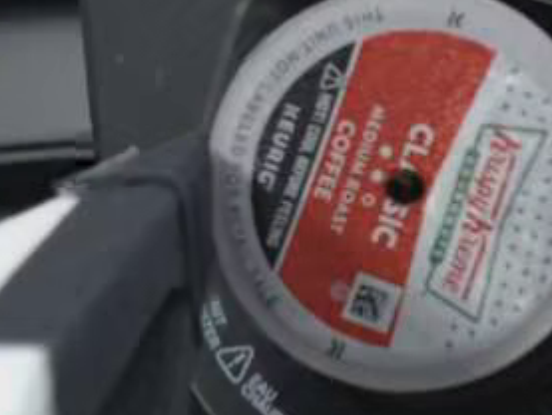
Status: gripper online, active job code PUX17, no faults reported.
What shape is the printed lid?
round
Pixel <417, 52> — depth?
about 12.0 cm
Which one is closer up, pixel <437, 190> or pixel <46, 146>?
pixel <437, 190>
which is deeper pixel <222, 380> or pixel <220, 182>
pixel <222, 380>
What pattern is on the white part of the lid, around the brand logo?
small dots
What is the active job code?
The active job code is PUX17.
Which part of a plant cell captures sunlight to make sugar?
the chloroplast
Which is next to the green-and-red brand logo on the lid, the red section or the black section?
The red section is next to the brand logo.
